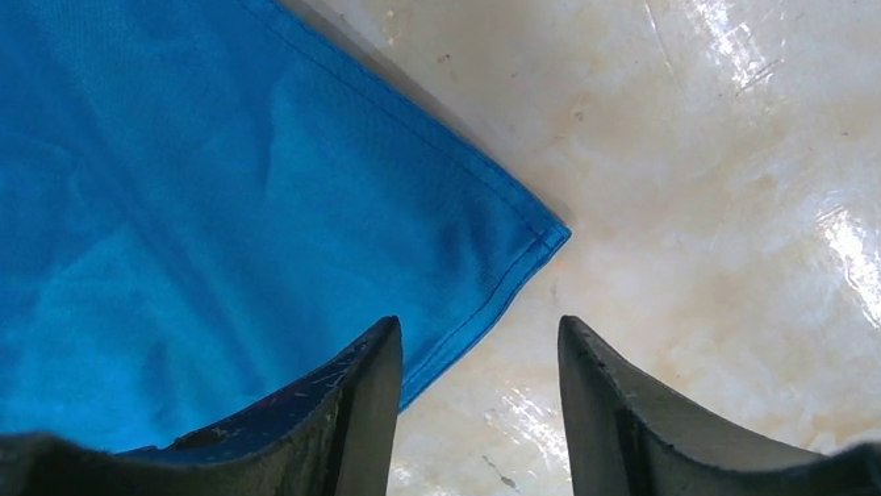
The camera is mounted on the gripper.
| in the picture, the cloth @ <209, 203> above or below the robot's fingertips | above |
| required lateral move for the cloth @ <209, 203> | left |
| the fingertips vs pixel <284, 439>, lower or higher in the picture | higher |
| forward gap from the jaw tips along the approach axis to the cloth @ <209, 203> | 3.4cm |
